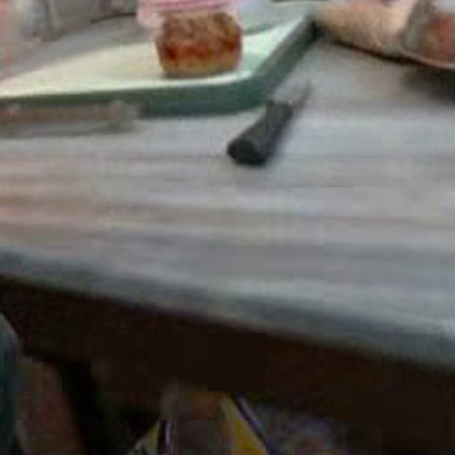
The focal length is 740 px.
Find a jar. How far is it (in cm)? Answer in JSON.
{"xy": [190, 17], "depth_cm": 51.7}
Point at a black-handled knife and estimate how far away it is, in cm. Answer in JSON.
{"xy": [253, 148], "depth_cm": 41.1}
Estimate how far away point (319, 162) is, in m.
0.411
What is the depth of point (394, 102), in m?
0.492
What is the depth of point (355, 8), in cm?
63.3
